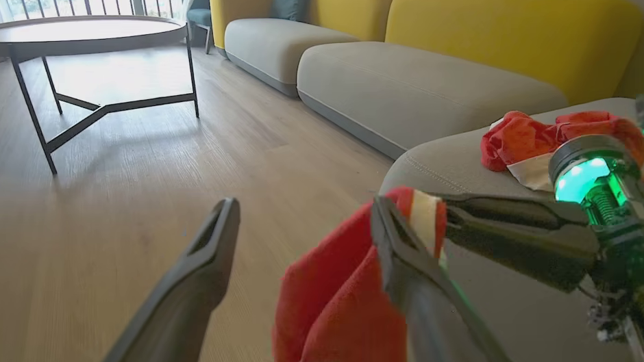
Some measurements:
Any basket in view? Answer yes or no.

No

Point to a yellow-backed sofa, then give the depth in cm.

[428, 66], 129.3 centimeters

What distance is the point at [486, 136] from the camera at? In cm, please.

Roughly 58.4 centimeters

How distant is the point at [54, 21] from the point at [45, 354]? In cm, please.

Roughly 140.2 centimeters

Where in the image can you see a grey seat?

[448, 163]

